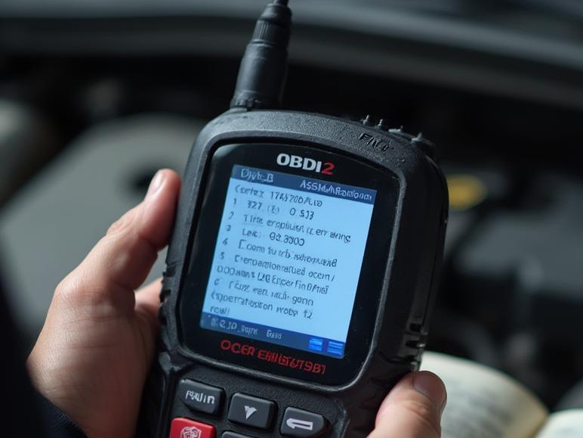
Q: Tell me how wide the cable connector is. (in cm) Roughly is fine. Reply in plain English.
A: Somewhere near 2 centimetres.
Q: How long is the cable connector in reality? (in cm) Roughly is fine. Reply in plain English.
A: About 5 centimetres, I think.
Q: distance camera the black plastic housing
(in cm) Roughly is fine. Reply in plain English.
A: 68 centimetres or so.
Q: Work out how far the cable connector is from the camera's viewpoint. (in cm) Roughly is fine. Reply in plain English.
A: Close to 70 centimetres.
